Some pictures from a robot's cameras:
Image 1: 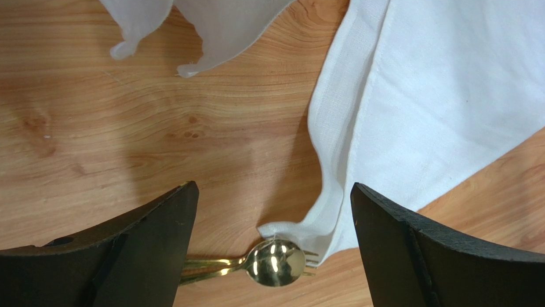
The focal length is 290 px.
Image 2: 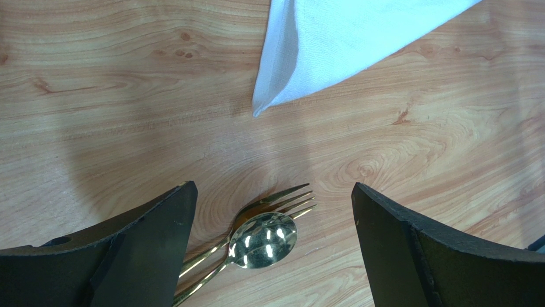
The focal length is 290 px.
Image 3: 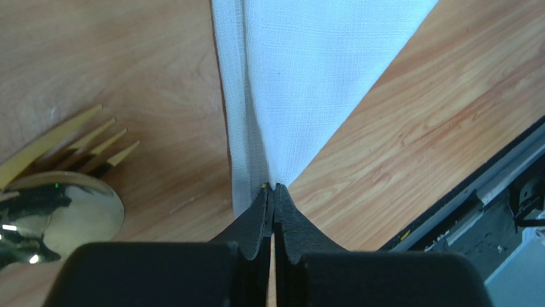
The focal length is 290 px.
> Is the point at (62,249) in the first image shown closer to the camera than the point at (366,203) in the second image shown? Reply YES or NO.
YES
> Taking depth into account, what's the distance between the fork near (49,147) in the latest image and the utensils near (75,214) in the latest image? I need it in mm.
28 mm
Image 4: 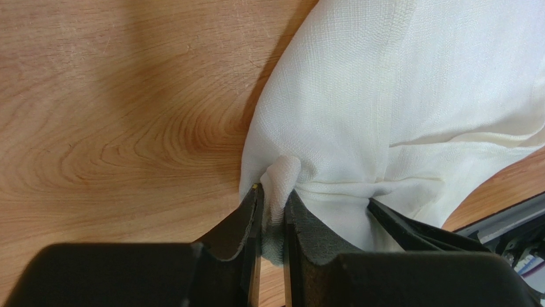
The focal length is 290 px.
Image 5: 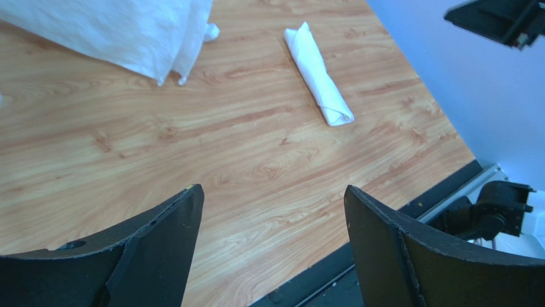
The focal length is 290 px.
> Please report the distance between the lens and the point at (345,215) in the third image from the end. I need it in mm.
191 mm
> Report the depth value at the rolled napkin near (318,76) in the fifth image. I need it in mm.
568 mm
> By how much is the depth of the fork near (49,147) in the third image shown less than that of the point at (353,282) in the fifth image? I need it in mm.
343 mm
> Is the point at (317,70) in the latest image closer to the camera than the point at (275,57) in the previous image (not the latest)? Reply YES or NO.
NO
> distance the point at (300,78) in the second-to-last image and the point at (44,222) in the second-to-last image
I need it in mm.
134 mm
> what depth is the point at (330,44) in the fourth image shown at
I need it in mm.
137 mm
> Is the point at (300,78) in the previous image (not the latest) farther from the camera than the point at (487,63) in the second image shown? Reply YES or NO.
NO
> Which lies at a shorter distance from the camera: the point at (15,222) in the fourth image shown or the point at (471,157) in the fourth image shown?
the point at (15,222) in the fourth image shown
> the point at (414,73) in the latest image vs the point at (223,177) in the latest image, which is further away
the point at (414,73) in the latest image
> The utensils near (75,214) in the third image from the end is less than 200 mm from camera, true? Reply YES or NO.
YES
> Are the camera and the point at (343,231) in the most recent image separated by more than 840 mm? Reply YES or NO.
NO
